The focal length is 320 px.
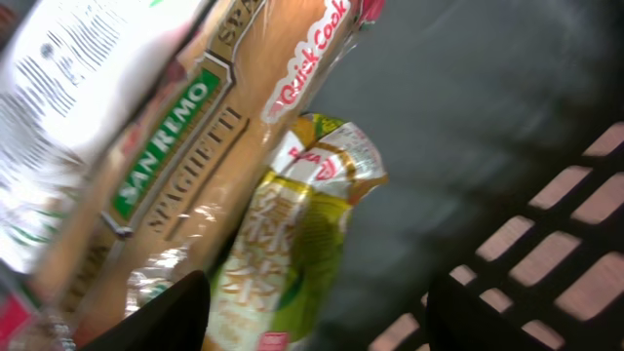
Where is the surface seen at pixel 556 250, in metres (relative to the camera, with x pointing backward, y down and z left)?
(-0.131, 0.031, -0.102)

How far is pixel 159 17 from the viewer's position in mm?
136

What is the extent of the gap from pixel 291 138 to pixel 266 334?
0.08m

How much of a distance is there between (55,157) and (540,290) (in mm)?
215

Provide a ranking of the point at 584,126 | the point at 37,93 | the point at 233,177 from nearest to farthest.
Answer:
the point at 233,177 < the point at 37,93 < the point at 584,126

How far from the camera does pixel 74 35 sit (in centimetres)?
13.7

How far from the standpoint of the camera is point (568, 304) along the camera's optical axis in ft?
0.37

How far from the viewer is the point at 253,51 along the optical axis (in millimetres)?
118

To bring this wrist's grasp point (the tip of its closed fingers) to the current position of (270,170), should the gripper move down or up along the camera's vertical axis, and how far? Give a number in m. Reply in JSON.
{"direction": "up", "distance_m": 0.036}

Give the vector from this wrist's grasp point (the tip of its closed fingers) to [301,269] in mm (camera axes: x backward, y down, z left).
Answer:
(-36, 5, 4)

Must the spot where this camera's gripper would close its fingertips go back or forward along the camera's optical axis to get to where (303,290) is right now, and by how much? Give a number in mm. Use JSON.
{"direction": "forward", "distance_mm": 36}

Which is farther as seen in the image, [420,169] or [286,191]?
[420,169]

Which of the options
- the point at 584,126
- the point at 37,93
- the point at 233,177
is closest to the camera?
the point at 233,177

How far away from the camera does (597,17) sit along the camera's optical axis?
0.17 m

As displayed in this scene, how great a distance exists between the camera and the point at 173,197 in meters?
0.12

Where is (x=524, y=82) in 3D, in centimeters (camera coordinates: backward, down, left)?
(-17.5, -5.2, -11.8)

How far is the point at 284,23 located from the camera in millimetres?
114

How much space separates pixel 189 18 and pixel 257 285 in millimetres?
115

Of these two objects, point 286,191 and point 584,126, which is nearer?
point 286,191

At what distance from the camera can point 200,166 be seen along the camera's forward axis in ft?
0.39

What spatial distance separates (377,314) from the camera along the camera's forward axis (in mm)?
176

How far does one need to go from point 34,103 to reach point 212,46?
8.8 cm

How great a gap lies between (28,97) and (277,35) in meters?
0.12

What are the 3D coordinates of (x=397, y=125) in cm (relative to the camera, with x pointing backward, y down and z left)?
(-17.7, -2.8, -4.7)

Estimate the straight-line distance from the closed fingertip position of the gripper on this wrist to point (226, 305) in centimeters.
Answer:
4.8

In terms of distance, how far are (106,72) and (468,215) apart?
0.637ft

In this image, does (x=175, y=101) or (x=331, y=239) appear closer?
(x=175, y=101)
